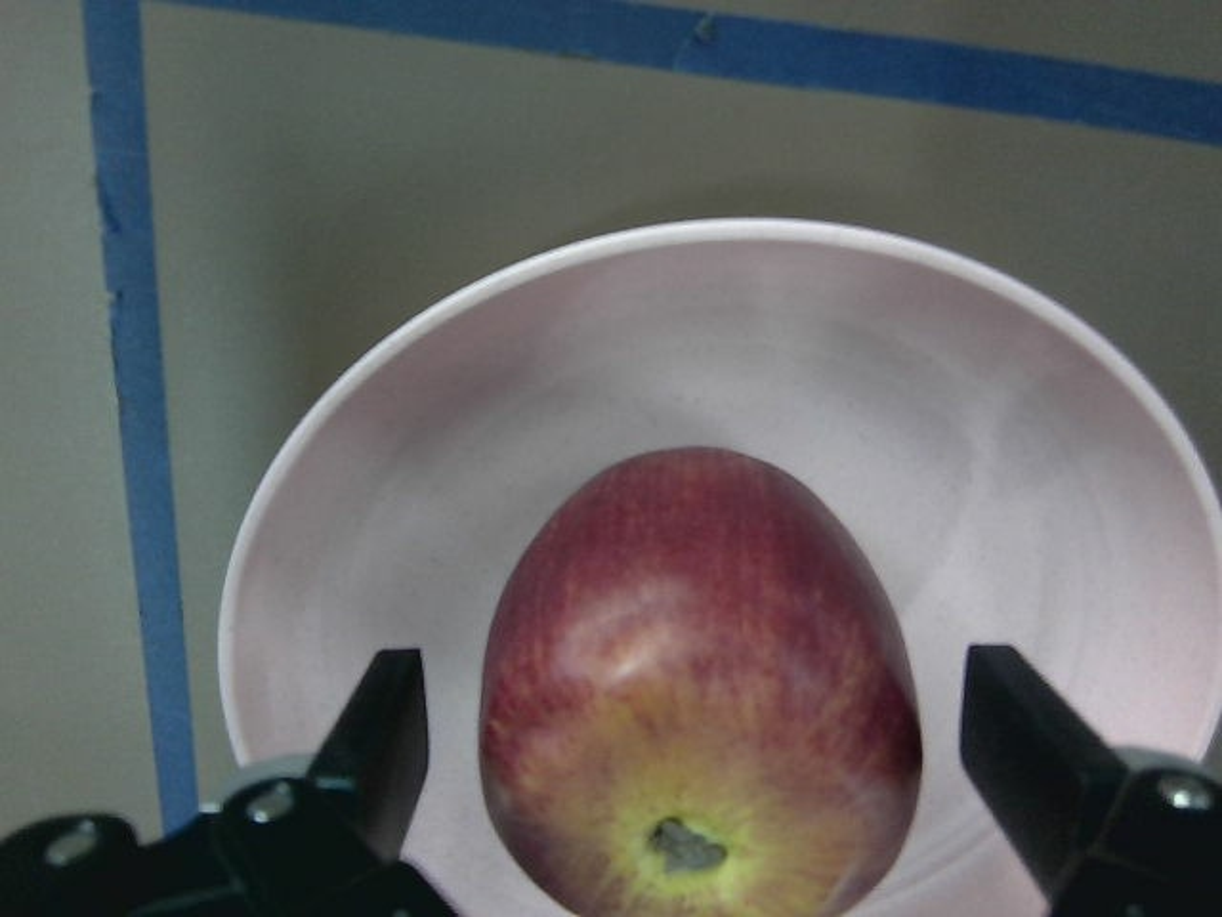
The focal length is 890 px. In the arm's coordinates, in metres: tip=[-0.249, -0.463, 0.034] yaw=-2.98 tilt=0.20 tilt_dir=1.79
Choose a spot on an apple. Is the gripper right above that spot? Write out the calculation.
Apple: pixel (701, 730)
Spot straight below the gripper: (690, 672)
Error right in the picture ≈ -0.001 m
Error up in the picture ≈ 0.017 m, ignoring height (the point only appears below the landing spot because of the viewpoint)
Picture right, in the arm's axes = (cos(yaw), sin(yaw)) = (cos(-2.98), sin(-2.98)) = (-0.987, -0.161)
Picture up, in the arm's axes = (-sin(yaw), cos(yaw)) = (0.161, -0.987)
Move = error right * picture right + error up * picture up = -0.001 * (-0.987, -0.161) + 0.017 * (0.161, -0.987) = (0.004, -0.017) m
New position = tip + move = (-0.249, -0.463) + (0.004, -0.017) = (-0.245, -0.480) m
Length of the move = sqrt(0.004^2 + (-0.017)^2) = 0.017 m
Lined up (within 0.02 m)? 0.017 < 0.02, so yes
